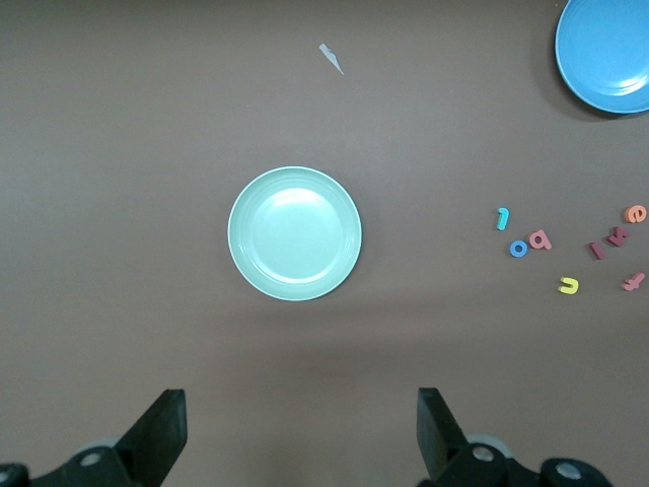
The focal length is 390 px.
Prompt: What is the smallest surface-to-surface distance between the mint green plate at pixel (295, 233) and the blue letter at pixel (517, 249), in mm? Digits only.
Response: 221

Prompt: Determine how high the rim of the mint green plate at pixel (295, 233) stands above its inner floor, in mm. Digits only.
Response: 17

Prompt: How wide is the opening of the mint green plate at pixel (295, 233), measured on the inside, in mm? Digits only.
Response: 185

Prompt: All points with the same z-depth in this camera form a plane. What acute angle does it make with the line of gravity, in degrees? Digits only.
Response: 84

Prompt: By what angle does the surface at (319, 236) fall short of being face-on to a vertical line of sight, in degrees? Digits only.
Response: 2

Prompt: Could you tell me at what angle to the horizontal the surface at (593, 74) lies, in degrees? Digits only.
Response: 3

